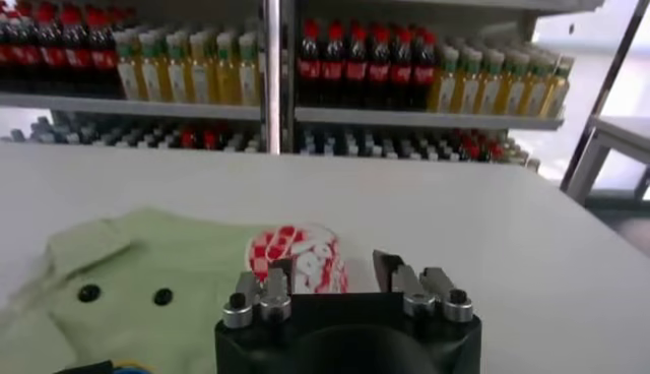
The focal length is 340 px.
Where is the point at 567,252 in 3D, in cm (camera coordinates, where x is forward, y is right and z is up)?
(38.0, 27.1, -7.0)

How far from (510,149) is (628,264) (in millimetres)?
990

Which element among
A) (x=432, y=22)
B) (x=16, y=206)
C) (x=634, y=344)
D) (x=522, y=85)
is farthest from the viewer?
(x=432, y=22)

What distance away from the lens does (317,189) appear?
0.471 metres

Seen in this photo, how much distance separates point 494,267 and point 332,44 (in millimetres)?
851

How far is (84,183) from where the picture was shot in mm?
448

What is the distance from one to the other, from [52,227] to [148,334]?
0.207 m

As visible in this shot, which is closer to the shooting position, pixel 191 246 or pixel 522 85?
pixel 191 246

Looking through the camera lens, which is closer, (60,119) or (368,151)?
(368,151)

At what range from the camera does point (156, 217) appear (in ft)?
1.284

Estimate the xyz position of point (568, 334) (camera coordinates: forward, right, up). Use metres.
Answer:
(0.282, 0.202, -0.122)

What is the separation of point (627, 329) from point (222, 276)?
362 millimetres

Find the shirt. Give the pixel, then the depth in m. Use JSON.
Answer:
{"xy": [153, 279], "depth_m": 0.308}

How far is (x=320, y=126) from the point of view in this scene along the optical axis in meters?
1.316

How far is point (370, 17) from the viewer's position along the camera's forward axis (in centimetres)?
125.4

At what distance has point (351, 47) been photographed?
1.013m

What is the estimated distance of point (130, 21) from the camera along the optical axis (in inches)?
43.81

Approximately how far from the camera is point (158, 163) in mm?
511
